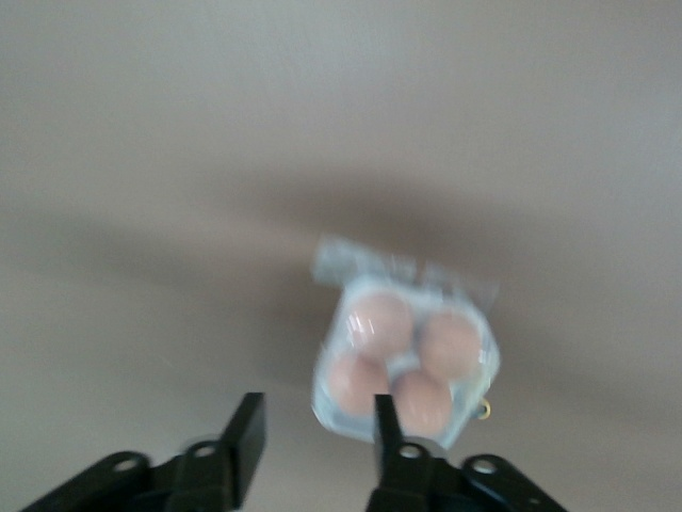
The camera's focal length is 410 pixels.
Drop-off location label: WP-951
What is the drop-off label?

WP-951

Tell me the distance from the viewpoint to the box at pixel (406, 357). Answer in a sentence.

It's about 28.0 cm away.

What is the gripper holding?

The gripper's jaws are open and don't appear to be holding anything.

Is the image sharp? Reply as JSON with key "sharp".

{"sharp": false}

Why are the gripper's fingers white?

The gripper's fingers are black, not white.

